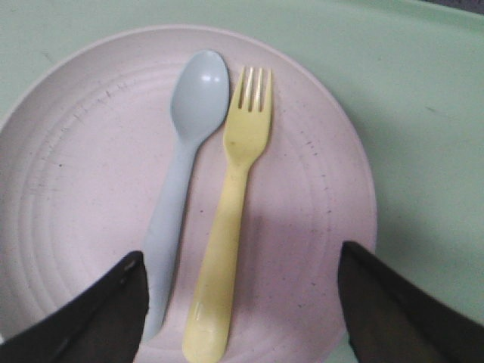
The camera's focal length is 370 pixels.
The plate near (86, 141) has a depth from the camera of twenty-two centimetres.
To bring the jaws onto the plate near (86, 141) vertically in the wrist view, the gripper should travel one centimetre up.
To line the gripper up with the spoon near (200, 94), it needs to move three centimetres left.
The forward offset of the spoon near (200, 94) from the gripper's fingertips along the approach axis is twelve centimetres.
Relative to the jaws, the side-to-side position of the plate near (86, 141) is nine centimetres left.
